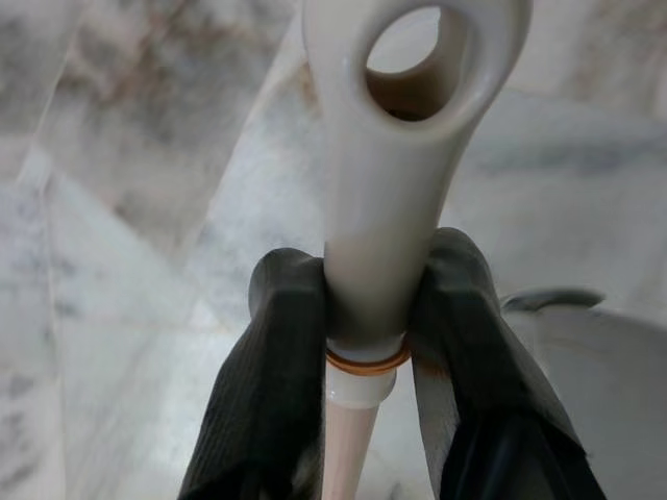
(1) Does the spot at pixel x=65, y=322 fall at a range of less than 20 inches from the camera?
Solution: No
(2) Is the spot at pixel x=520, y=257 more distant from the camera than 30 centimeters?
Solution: Yes
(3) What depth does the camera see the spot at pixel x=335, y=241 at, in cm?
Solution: Maybe 7.8 centimeters.
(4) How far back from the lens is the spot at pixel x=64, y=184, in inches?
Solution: It's 27.5 inches away.
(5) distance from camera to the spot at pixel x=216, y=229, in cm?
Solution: Approximately 66.9 centimeters.
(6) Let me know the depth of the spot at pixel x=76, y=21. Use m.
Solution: Estimated at 0.676 meters.
